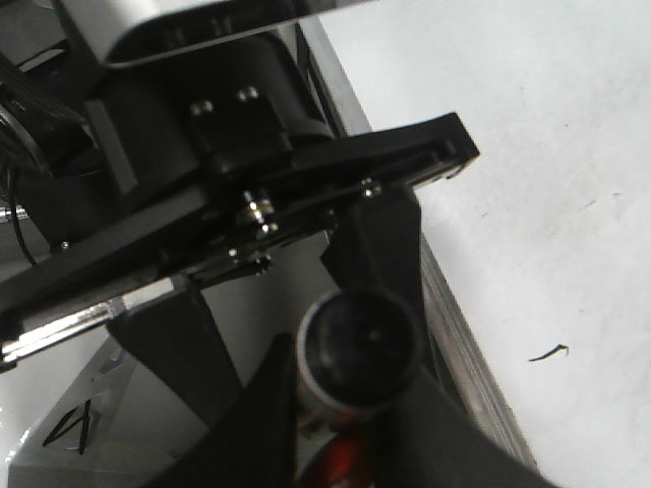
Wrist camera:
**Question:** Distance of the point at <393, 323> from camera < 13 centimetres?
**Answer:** yes

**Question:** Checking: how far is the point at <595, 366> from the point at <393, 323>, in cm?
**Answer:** 20.0 centimetres

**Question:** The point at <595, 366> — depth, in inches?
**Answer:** 8.9 inches

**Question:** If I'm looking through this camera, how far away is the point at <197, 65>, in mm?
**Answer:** 132 millimetres

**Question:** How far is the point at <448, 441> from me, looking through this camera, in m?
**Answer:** 0.069 metres

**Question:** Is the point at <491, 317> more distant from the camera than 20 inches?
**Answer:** no

